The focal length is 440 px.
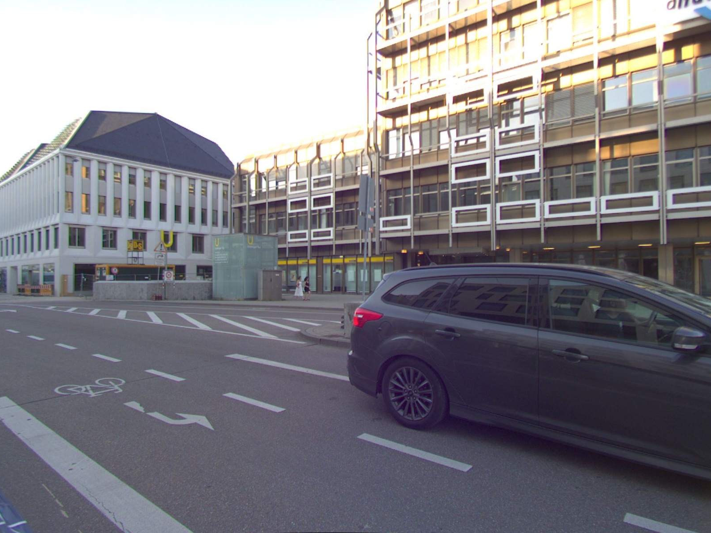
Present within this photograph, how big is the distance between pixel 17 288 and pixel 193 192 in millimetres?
23575

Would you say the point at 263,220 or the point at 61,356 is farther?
the point at 263,220

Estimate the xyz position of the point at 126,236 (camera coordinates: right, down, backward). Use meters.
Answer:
(-23.12, -2.91, -43.67)

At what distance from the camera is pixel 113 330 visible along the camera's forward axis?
11.0m

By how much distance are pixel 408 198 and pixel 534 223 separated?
35.1 feet

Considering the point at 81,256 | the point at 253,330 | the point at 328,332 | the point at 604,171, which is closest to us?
the point at 328,332

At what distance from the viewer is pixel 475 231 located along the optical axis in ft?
83.1

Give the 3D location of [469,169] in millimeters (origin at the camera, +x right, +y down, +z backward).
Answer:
(6717, -5598, -26710)

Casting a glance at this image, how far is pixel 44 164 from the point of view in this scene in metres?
41.9

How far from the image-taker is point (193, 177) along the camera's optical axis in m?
49.6

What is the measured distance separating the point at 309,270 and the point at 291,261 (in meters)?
4.15

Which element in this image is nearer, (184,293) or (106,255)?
(184,293)

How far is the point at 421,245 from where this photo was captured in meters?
28.4

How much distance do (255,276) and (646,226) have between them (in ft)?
69.1

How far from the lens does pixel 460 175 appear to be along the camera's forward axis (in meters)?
27.0

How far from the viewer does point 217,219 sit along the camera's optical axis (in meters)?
52.1

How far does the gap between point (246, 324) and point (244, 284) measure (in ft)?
48.5

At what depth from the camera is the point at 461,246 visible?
88.3 ft

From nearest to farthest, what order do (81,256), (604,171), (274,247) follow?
(604,171) < (274,247) < (81,256)

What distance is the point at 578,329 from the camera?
3.31 metres

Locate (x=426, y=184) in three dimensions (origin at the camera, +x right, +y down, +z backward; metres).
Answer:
(4.47, -5.03, -28.32)

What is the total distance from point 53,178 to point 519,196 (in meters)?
41.2

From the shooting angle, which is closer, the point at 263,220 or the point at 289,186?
the point at 289,186
